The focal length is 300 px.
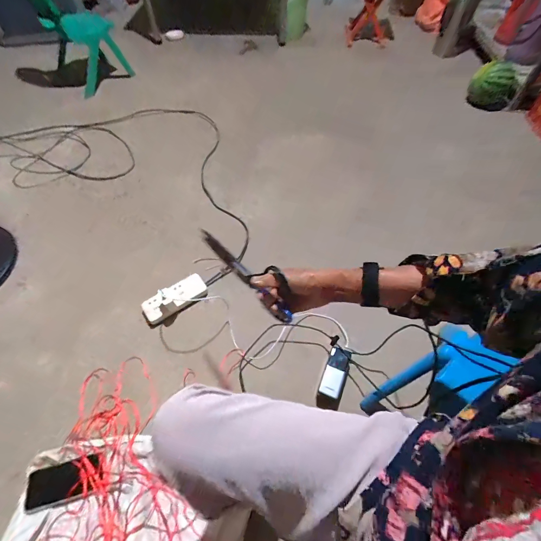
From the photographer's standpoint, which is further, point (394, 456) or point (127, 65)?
point (127, 65)

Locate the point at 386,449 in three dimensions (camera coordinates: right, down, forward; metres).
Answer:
(0.132, 0.203, 0.343)

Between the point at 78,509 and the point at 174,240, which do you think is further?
the point at 174,240

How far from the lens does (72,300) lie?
1056 millimetres

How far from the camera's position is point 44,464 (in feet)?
2.309

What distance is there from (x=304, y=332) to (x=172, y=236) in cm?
63.7

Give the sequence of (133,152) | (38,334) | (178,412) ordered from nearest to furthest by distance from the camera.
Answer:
1. (178,412)
2. (38,334)
3. (133,152)

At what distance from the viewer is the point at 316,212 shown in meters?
1.109

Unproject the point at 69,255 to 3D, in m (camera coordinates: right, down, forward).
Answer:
(-0.762, -0.057, 1.144)

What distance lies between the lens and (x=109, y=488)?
685 millimetres

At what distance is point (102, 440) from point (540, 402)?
856 mm

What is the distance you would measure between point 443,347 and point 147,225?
104.4 cm

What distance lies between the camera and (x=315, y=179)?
970 mm

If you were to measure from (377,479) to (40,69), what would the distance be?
2.877 meters

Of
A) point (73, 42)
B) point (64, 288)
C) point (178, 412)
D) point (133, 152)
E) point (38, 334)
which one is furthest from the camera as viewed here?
point (73, 42)

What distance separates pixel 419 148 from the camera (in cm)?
80.1

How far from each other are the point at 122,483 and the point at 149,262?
2.255 feet

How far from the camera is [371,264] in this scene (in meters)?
0.443

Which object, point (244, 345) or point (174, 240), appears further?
point (174, 240)

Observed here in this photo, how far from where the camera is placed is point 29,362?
0.921m

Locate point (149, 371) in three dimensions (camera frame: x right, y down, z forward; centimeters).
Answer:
(-33.6, 28.0, 83.9)

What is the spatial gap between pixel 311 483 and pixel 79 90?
2707 millimetres

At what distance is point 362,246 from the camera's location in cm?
120.1
